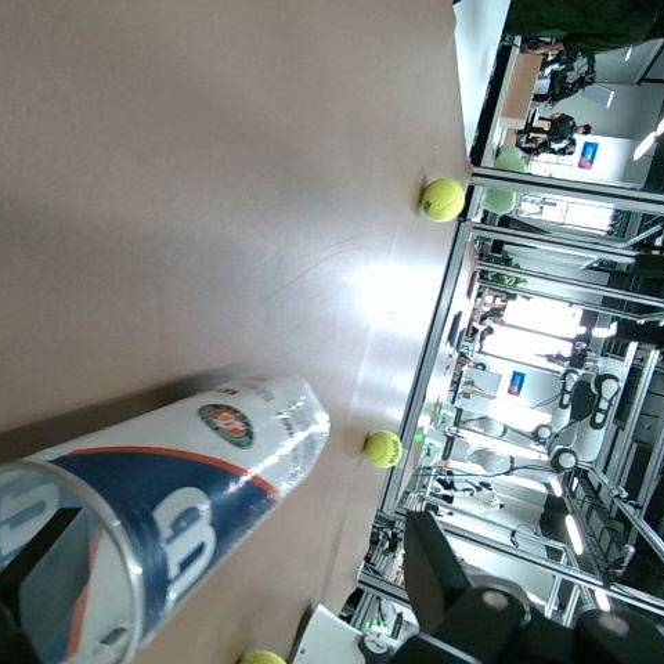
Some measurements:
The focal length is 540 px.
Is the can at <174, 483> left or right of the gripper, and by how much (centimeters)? Left by 2.8 centimeters.
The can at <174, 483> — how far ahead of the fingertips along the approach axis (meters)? Approx. 0.031 meters.
